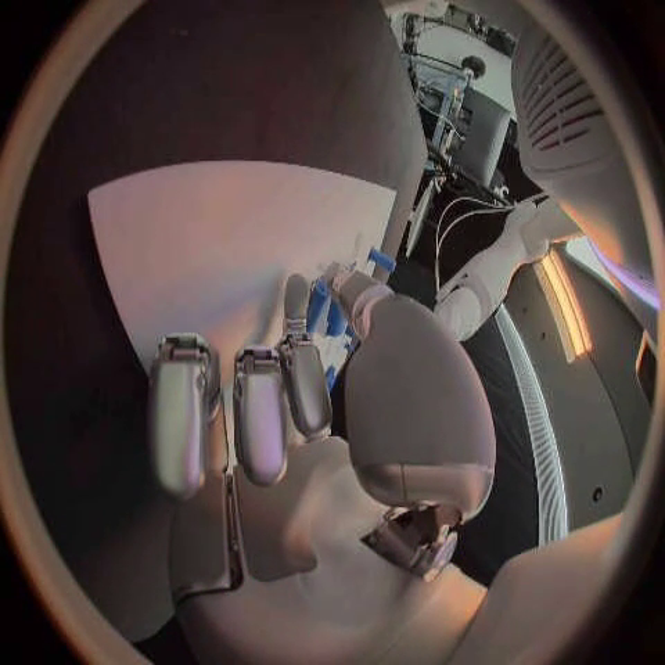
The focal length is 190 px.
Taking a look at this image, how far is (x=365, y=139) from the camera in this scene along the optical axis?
14.7 centimetres

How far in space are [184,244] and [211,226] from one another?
14 millimetres

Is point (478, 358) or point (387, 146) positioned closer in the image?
point (387, 146)

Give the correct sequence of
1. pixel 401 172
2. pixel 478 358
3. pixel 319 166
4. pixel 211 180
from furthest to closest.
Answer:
pixel 478 358, pixel 401 172, pixel 319 166, pixel 211 180

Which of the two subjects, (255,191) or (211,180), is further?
(255,191)

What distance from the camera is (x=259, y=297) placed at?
116mm

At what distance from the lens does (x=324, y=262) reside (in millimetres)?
176

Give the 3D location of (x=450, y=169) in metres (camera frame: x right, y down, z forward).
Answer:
(0.571, -0.600, 0.628)

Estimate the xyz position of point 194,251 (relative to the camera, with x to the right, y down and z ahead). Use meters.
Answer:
(-0.057, -0.027, 0.065)

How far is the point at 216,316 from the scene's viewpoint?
90 mm

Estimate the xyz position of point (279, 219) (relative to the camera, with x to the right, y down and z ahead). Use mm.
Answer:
(-30, -54, 104)

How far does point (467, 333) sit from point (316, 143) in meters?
0.402

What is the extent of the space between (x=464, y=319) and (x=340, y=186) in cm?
34.4

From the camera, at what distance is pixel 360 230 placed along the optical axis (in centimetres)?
22.5

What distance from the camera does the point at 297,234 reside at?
0.124m

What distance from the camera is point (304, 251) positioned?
140mm

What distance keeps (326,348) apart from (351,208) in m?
0.175

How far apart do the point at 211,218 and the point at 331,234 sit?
119 mm

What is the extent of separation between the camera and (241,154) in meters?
0.065

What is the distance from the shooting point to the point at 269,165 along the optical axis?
81 millimetres

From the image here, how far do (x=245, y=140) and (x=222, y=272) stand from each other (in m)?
0.053

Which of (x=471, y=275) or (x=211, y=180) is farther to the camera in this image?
(x=471, y=275)

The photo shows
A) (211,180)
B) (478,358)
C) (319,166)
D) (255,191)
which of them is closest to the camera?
(211,180)
